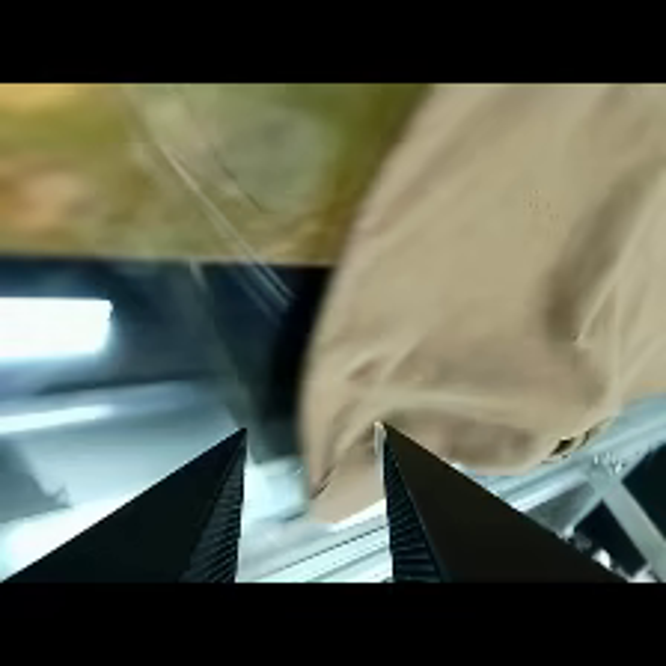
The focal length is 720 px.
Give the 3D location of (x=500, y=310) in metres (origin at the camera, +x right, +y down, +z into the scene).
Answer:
(0.068, -0.012, 0.256)

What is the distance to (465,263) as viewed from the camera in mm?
223

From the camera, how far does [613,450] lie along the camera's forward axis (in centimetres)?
59.0

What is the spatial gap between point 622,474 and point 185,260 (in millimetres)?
609

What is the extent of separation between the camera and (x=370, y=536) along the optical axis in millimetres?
380

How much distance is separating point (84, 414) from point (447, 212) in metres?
0.112

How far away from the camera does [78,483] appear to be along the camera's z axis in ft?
0.645

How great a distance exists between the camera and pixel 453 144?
7.15 inches

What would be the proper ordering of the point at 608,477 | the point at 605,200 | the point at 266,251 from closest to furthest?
1. the point at 266,251
2. the point at 605,200
3. the point at 608,477

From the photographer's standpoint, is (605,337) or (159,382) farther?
(605,337)

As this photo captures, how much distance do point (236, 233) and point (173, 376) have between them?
46 millimetres

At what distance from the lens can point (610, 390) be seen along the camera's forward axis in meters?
0.294

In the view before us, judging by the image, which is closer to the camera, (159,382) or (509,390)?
(159,382)

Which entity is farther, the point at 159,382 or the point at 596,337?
the point at 596,337

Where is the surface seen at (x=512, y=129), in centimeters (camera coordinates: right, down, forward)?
(5.4, -5.7, 18.9)

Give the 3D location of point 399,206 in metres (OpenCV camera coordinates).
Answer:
(0.023, -0.036, 0.187)

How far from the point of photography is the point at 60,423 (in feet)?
0.580

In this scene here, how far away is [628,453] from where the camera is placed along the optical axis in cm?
62.8

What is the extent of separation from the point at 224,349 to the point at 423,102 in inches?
3.18

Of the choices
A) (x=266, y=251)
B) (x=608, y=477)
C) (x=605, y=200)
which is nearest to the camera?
(x=266, y=251)

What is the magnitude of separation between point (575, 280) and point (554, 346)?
0.028 metres

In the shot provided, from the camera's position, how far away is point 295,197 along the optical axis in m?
0.167

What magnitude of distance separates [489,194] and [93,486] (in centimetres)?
14.0
